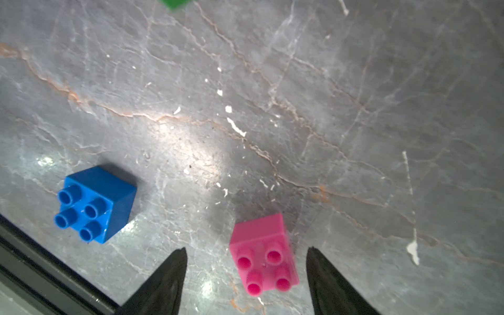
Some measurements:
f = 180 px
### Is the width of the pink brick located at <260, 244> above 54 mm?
nope

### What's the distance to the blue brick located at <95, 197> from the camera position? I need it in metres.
around 0.102 m

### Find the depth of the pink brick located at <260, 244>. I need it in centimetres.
around 9.1 cm

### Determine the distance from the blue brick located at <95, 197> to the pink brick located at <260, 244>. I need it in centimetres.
around 9.7 cm

